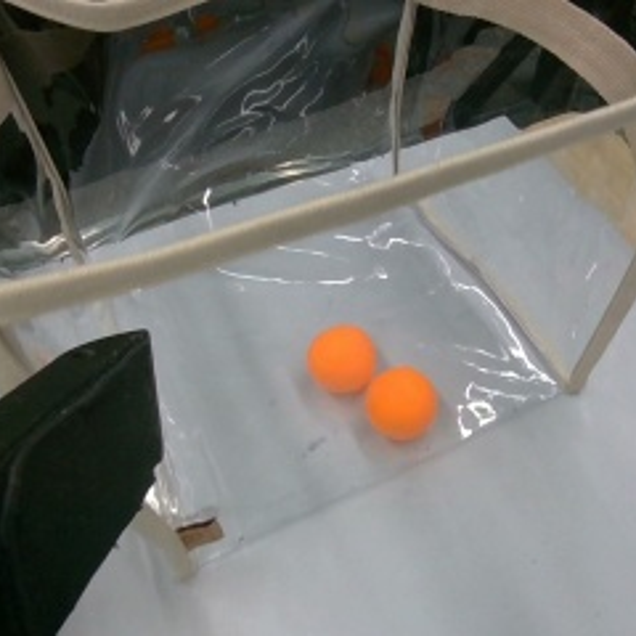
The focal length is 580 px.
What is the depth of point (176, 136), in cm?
30.8
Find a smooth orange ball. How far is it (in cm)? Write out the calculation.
Position in the image: (340, 353)
Opposite edges: (308, 360), (374, 360)
Size in pixels = 374 - 308 = 66 px
Actual size ~ 4.0 cm
Depth = focal length * actual size / size in pixels = 580 * 4.0 / 66 = 35.2 cm
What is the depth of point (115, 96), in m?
0.26
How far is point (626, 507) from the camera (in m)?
0.31
